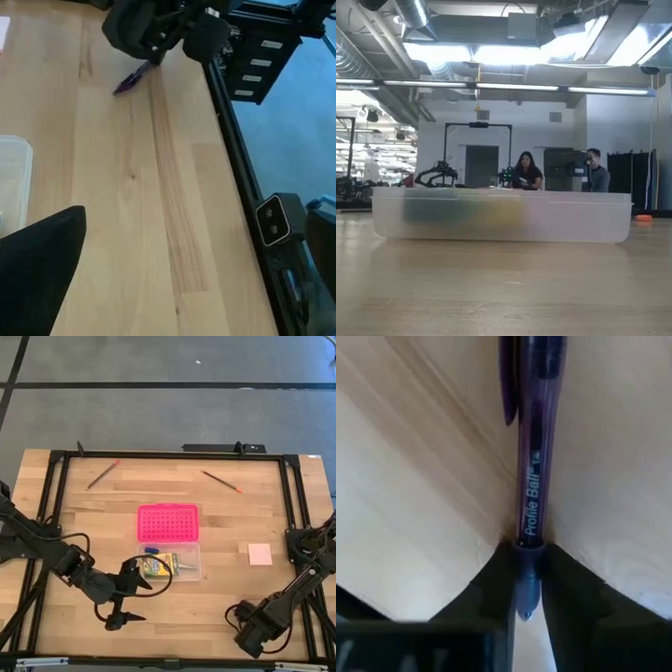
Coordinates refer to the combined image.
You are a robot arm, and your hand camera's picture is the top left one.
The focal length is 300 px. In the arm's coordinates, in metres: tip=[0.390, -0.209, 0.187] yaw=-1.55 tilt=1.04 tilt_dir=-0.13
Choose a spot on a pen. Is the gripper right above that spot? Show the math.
Pen: pixel (133, 77)
Where the gripper would land: (128, 329)
Gap right in the picture ≈ -0.021 m
Gap up in the picture ≈ 0.316 m
Picture right, in the arm's axes = (cos(yaw), sin(yaw)) = (cos(-1.55), sin(-1.55)) = (0.021, -1.000)
Picture up, in the arm's axes = (-sin(yaw), cos(yaw)) = (1.000, 0.021)
Move = gap right * picture right + gap up * picture up = -0.021 * (0.021, -1.000) + 0.316 * (1.000, 0.021) = (0.316, 0.028) m
New position = tip + move = (0.390, -0.209) + (0.316, 0.028) = (0.706, -0.181) m
Distance to move = sqrt(0.316^2 + 0.028^2) = 0.317 m
Lined up (within 0.02 m)? 0.317 >= 0.02, so no
